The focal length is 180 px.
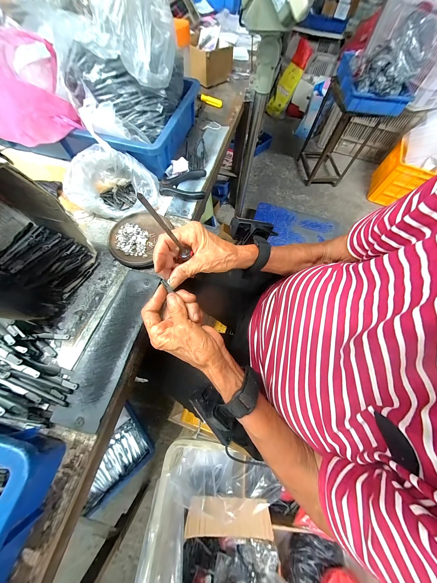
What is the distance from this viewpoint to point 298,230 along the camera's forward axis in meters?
1.059

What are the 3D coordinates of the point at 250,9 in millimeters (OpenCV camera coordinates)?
(70, -620, 405)

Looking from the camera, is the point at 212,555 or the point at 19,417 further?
the point at 212,555

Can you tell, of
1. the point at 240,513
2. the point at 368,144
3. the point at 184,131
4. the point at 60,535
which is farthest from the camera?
the point at 368,144

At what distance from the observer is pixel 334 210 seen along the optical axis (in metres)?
1.300

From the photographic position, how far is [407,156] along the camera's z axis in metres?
1.172

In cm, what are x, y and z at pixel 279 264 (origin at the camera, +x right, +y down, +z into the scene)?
(10.2, -4.4, 30.7)

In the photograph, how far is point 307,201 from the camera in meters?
1.332

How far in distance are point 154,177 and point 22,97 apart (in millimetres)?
202

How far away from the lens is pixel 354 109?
2.940 ft

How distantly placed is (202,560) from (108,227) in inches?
36.66

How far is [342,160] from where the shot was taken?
152.6cm

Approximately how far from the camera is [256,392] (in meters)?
0.219

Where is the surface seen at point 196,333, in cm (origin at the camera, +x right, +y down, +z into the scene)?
(-2.5, 4.7, 21.0)

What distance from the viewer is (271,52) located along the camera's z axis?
0.489 metres

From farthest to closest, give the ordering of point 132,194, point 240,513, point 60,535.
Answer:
point 240,513
point 132,194
point 60,535

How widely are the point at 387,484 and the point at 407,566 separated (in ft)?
0.142

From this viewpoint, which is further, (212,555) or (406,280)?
(212,555)

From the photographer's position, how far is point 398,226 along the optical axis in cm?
19.3

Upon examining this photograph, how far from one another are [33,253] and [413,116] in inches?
81.41

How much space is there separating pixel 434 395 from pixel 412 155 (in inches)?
69.75

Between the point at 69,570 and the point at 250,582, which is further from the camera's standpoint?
the point at 69,570

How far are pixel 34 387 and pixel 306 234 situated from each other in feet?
3.857
